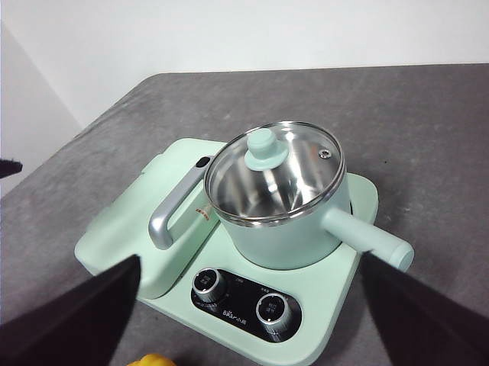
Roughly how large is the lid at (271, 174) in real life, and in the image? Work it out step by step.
Real span ~ 15.0 cm
Opposite edges: (210, 201), (338, 145)
Apparent span = sqrt((338 - 210)**2 + (201 - 145)**2) = 140 px
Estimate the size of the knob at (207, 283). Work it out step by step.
Real span ~ 3.8 cm
Opposite edges: (197, 273), (221, 297)
Apparent span = sqrt((221 - 197)**2 + (297 - 273)**2) = 34 px
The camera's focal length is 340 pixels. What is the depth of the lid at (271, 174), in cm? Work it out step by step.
Depth = focal length * real span / apparent span = 340 * 15.0 / 140 = 36.4 cm
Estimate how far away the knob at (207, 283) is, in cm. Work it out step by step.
Depth = focal length * real span / apparent span = 340 * 3.8 / 34 = 38.0 cm
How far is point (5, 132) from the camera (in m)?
1.157
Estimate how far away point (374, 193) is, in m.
0.425
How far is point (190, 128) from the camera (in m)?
0.782
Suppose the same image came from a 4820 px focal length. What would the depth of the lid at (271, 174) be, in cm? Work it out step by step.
Depth = focal length * real span / apparent span = 4820 * 15.0 / 140 = 516.4 cm
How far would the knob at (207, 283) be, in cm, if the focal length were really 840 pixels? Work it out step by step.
Depth = focal length * real span / apparent span = 840 * 3.8 / 34 = 93.9 cm
